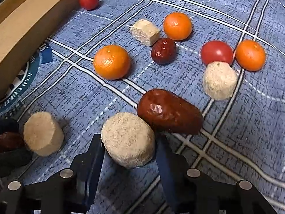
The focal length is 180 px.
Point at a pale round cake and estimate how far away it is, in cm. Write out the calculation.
Location: (127, 140)
Endpoints: (107, 150), (151, 129)
Span in pixels = sqrt((151 - 107)^2 + (150 - 129)^2) = 49 px
True span: about 3.0 cm
Distance from the camera = focal length * true span / span in pixels = 180 * 3.0 / 49 = 11.0 cm
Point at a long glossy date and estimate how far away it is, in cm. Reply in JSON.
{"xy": [168, 115], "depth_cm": 11.6}
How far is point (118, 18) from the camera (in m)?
0.230
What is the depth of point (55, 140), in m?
0.129
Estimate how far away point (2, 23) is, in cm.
30.5
